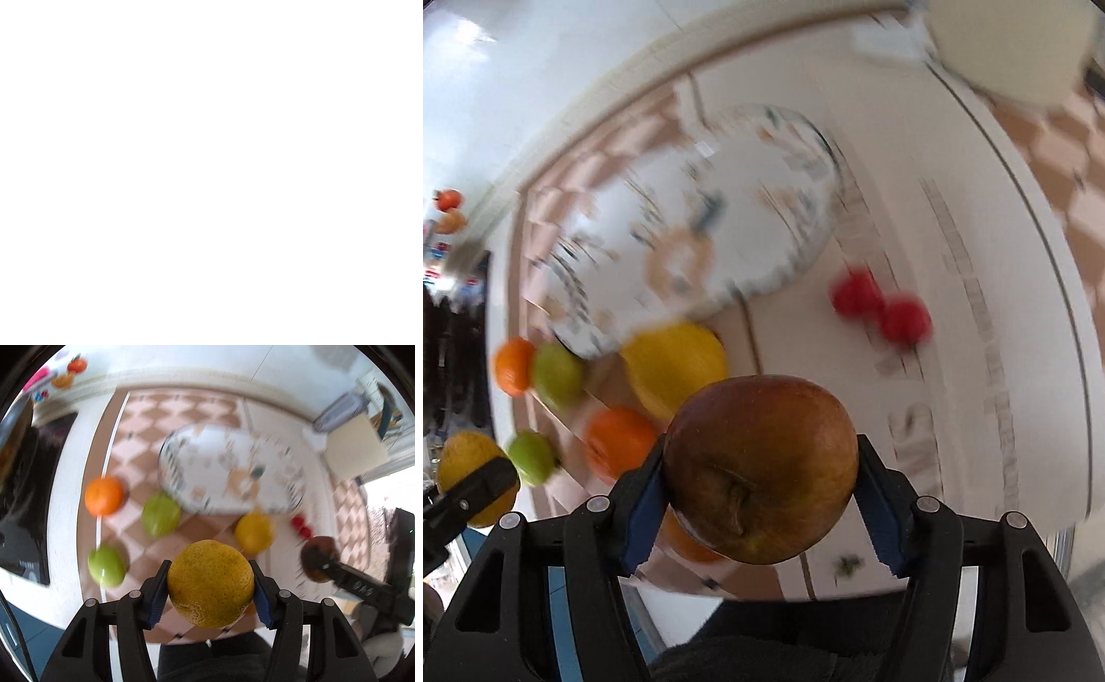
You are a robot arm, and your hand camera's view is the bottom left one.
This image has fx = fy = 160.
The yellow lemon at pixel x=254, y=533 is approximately 0.062 metres in width.
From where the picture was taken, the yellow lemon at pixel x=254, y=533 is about 0.218 metres away.
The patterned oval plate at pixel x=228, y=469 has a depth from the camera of 0.278 metres.
